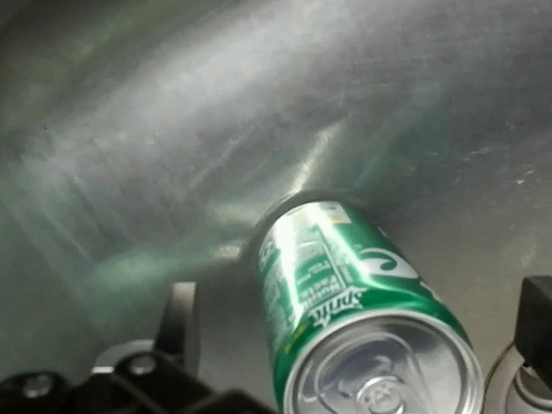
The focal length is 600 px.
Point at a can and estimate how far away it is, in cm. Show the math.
Location: (376, 365)
Endpoints: (271, 331), (448, 308)
Span in pixels = √((448 - 271)² + (331 - 308)²) = 178 px
Actual span ≈ 5.1 cm
Depth = focal length · actual span / span in pixels = 600 · 5.1 / 178 = 17.2 cm
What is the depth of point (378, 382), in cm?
16.2
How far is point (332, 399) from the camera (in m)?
0.164
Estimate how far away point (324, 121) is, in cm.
23.9
